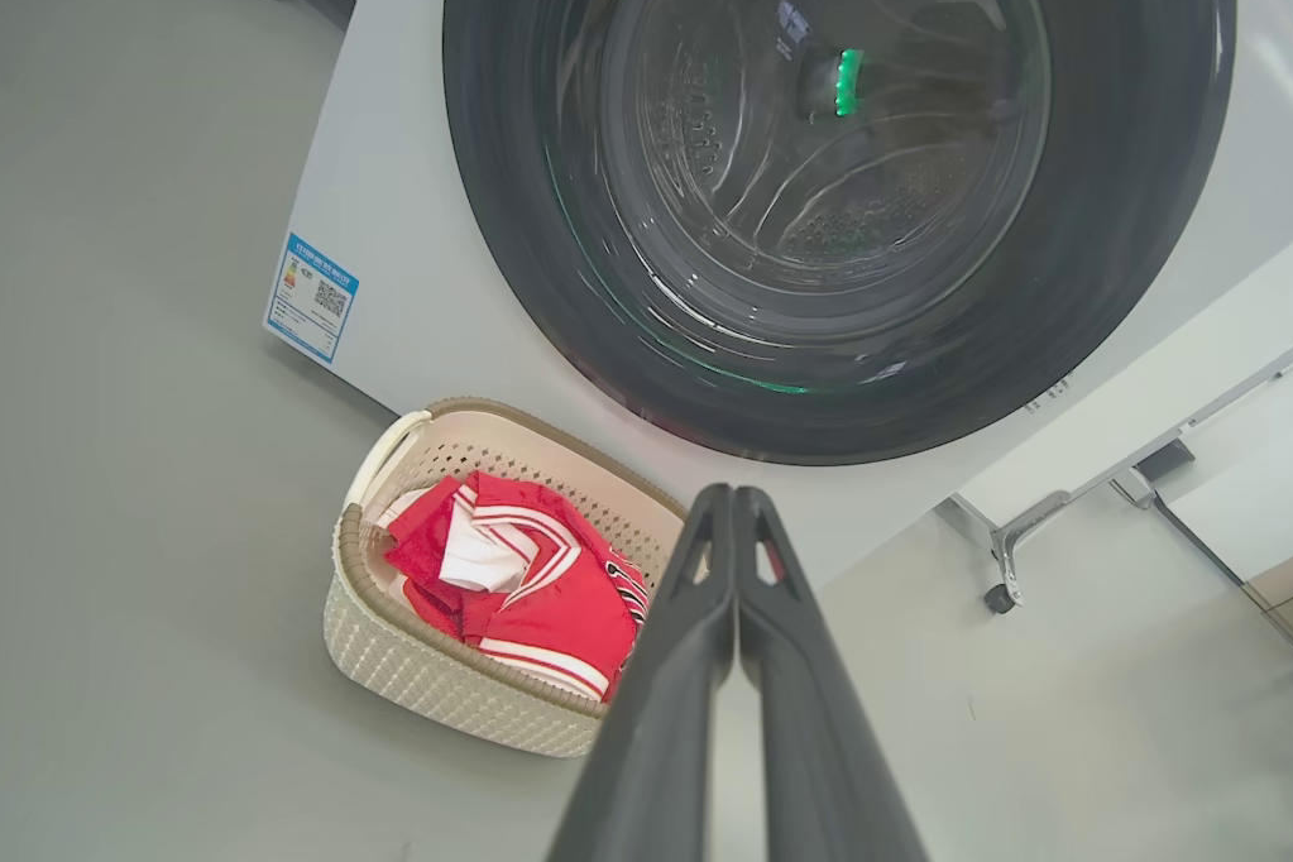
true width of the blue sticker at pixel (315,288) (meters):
0.07
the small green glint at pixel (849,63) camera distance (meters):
0.43
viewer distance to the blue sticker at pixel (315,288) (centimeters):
54
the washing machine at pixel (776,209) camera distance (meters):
0.48
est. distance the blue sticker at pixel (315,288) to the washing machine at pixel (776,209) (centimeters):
41
